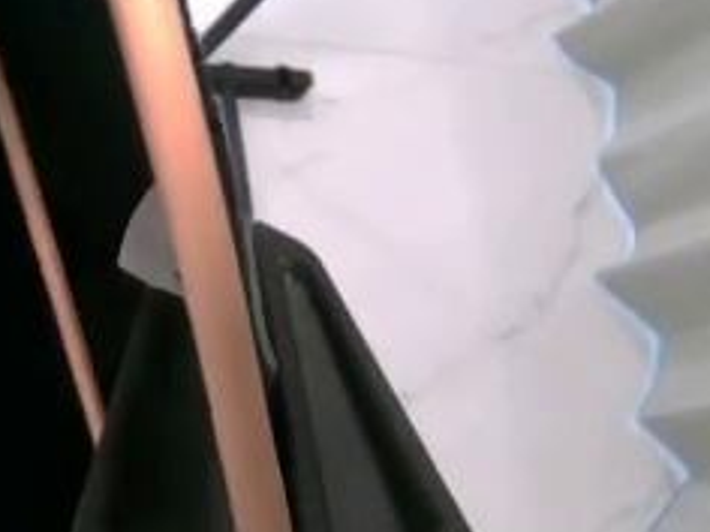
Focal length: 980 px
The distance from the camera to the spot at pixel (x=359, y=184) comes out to 1.42 m.
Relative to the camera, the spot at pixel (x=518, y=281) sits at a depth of 1.53 m.
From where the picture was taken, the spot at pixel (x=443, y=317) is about 1.44 m away.
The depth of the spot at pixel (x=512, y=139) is 1.60 m.
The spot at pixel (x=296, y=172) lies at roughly 1.37 m from the camera.
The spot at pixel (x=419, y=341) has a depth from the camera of 1.41 m.
